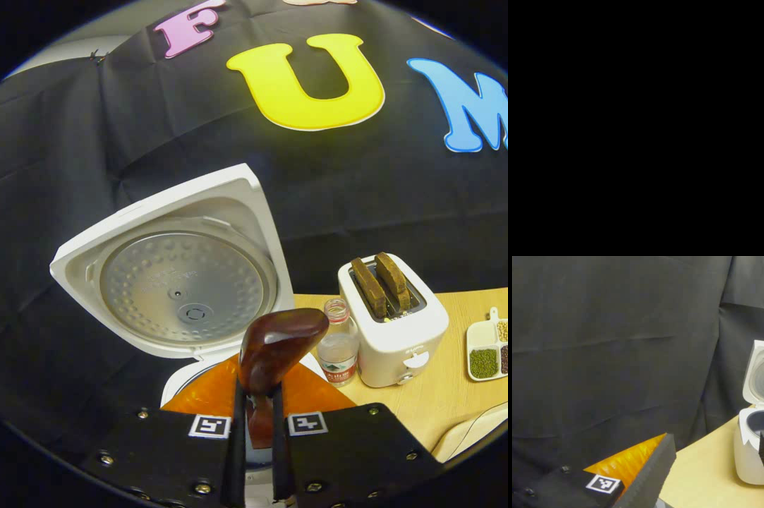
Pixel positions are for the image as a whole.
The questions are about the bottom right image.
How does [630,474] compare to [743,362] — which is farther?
[743,362]

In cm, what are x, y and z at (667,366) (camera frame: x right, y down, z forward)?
(14.9, -8.8, 98.1)

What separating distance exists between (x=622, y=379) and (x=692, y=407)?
565mm

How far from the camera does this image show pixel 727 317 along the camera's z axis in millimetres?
1047

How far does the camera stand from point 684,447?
51.08 inches

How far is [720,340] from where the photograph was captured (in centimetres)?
112.6

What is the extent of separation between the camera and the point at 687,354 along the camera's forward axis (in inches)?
40.42

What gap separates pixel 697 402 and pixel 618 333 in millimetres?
744

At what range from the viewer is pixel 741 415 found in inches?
23.63

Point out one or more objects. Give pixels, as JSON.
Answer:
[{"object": "rice cooker", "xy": [756, 444]}, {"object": "pale wooden tabletop", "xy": [711, 497]}]

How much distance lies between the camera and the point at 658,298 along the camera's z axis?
79.5cm

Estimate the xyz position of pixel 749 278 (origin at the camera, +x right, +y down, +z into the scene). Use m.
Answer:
(0.639, -0.729, 0.871)

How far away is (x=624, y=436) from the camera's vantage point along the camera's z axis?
99.0 cm

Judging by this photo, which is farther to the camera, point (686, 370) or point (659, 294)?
point (686, 370)

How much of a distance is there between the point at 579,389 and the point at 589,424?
0.192m

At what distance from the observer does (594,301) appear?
2.151ft

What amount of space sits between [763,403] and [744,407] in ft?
1.682

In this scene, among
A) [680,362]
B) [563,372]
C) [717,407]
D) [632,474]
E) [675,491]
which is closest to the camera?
[632,474]
